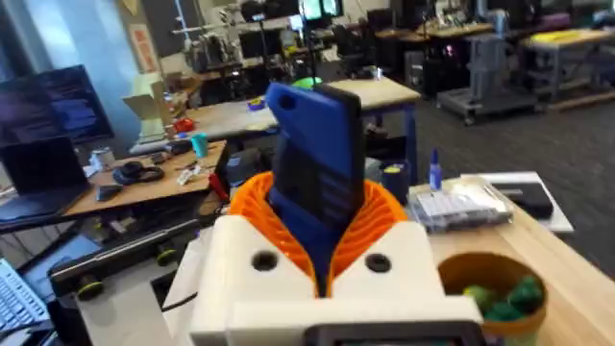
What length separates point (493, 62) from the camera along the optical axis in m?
3.853

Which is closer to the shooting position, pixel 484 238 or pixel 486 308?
pixel 486 308

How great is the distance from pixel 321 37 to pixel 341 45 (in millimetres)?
379

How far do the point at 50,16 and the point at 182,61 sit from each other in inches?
111.81

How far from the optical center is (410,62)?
525.1 centimetres

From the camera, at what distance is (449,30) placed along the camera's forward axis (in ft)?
14.865

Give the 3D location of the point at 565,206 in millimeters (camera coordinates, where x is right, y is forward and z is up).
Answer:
(1588, 2196, -240)

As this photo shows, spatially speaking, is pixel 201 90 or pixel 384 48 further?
pixel 384 48

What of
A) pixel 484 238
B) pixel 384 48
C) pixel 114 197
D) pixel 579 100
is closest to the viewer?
pixel 484 238

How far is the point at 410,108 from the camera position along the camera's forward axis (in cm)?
232.4

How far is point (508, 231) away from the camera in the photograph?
0.702m

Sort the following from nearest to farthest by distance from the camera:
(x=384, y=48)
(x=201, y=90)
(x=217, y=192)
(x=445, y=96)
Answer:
(x=217, y=192) → (x=445, y=96) → (x=201, y=90) → (x=384, y=48)

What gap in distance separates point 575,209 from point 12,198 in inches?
120.89

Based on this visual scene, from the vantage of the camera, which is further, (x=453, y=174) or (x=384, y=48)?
(x=384, y=48)

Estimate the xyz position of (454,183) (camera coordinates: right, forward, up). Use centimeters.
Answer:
(37.1, 91.8, -4.0)

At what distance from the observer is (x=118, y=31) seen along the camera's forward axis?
2627 millimetres

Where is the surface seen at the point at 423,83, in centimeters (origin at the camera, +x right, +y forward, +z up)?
(158.6, 500.3, 120.8)

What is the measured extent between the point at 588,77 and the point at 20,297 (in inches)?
197.07

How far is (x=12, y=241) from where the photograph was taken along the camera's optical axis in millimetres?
2256

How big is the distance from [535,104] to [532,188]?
3.064 m

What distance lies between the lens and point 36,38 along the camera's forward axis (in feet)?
8.915

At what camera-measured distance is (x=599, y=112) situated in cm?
344.0

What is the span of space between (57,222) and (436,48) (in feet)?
16.461
